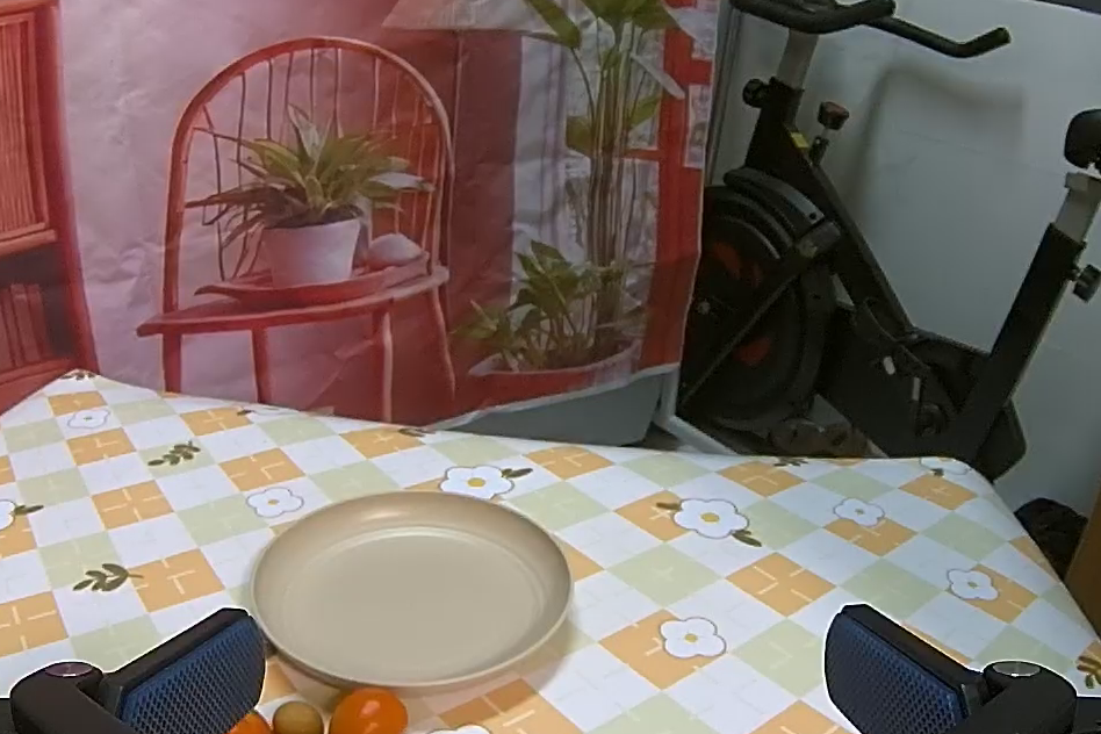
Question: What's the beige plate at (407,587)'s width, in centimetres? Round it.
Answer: 19 cm

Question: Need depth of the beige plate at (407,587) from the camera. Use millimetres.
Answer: 537 mm

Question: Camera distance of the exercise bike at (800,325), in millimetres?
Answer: 1493 mm

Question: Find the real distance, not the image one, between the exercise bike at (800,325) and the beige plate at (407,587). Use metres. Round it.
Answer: 1.13 m

